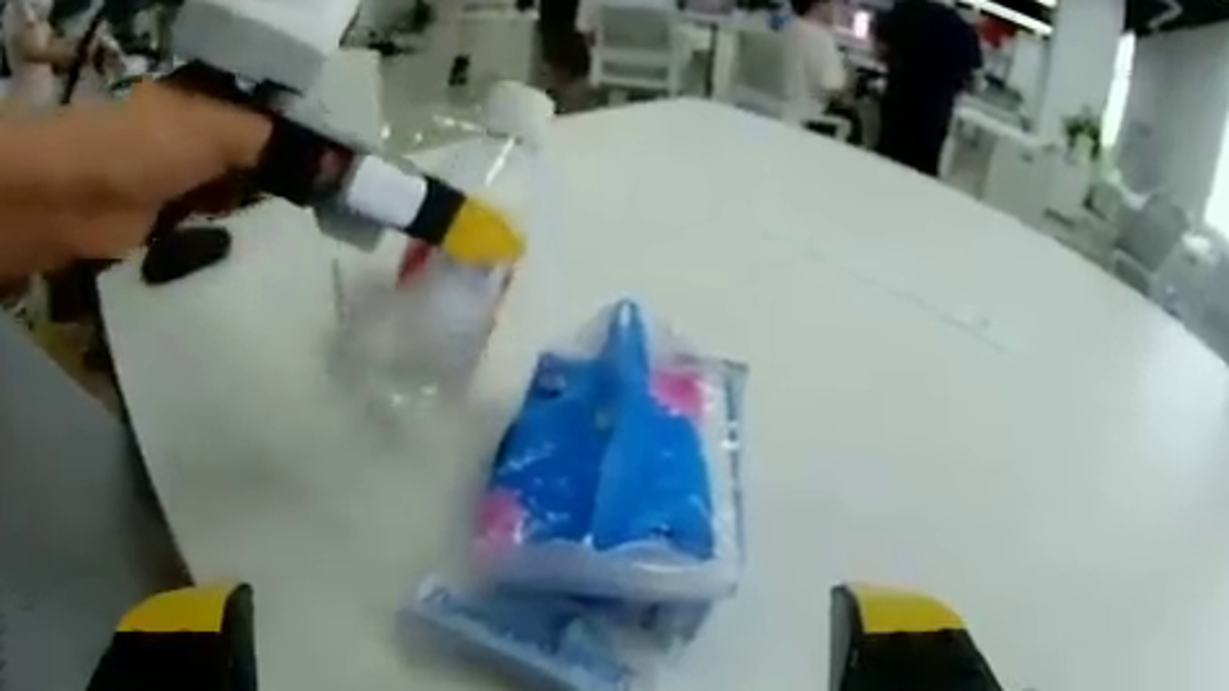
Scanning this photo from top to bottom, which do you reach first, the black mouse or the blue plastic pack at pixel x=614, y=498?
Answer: The black mouse
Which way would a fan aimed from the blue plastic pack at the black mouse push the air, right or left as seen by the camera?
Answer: Left
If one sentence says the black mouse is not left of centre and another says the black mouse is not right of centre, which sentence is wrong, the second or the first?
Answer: The first
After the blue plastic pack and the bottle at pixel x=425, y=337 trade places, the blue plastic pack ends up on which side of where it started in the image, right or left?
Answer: Left
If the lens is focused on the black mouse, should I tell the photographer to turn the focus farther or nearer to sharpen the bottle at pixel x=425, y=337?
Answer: Nearer
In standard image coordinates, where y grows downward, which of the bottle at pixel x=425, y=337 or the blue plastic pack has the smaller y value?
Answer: The bottle
